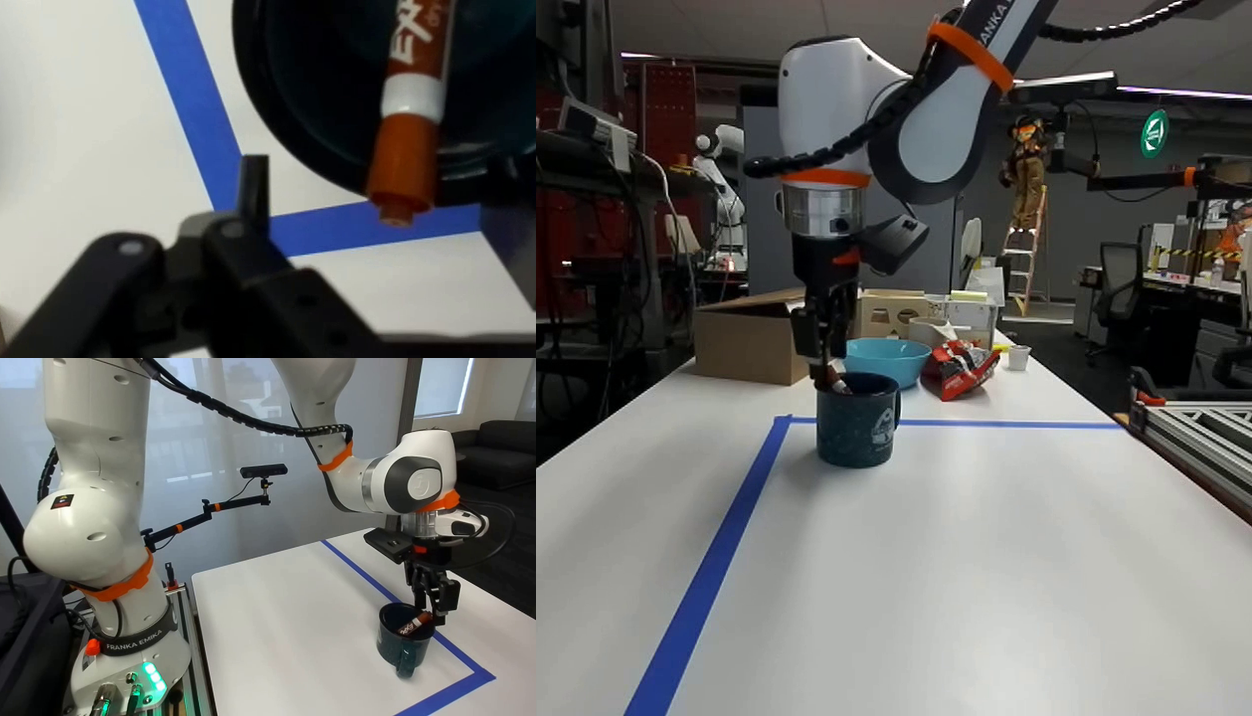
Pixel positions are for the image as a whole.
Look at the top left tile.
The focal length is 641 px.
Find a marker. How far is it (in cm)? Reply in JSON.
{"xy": [427, 6], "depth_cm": 18.2}
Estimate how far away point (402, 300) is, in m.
0.311
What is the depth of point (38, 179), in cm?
33.3
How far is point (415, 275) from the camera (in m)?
0.303
